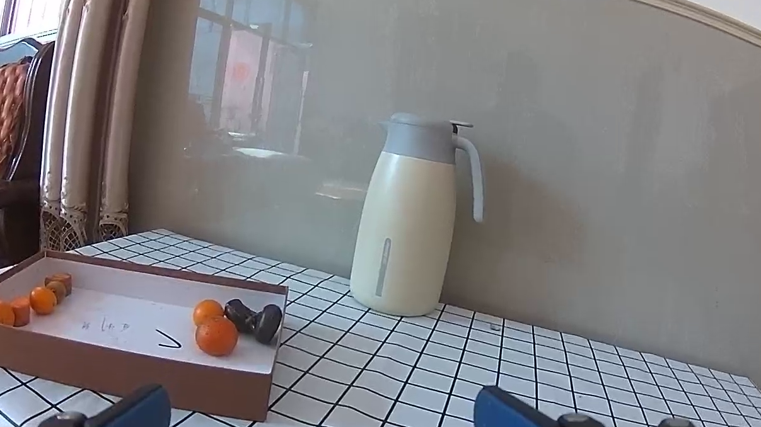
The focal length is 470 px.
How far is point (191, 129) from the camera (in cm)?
87.7
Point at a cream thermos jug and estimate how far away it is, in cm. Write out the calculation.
Location: (406, 221)
Edge pixels: (400, 315), (443, 120)
Span in pixels = √((443 - 400)² + (315 - 120)²) = 200 px
Actual span ≈ 27.4 cm
Distance from the camera = focal length × actual span / span in pixels = 470 × 27.4 / 200 = 64.4 cm
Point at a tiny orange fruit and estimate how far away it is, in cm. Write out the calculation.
Location: (217, 334)
Edge pixels: (195, 336), (238, 336)
Span in pixels = 238 - 195 = 43 px
Actual span ≈ 4.3 cm
Distance from the camera = focal length × actual span / span in pixels = 470 × 4.3 / 43 = 47.0 cm
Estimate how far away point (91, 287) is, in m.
0.56
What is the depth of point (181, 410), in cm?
37.7
